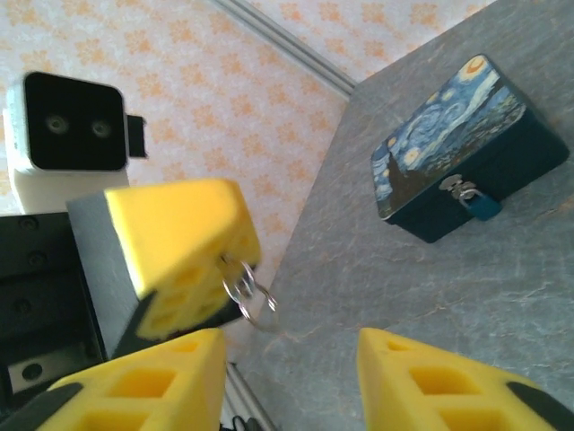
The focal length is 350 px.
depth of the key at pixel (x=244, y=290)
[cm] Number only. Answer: 14.3
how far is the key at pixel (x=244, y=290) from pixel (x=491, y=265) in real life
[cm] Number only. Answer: 28.8
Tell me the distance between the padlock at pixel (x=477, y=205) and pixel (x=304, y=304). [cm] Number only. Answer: 34.4
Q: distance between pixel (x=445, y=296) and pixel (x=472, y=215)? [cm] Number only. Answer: 9.2
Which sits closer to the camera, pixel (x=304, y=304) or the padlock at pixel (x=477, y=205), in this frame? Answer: padlock at pixel (x=477, y=205)
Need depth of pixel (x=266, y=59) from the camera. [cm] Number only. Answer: 83.4
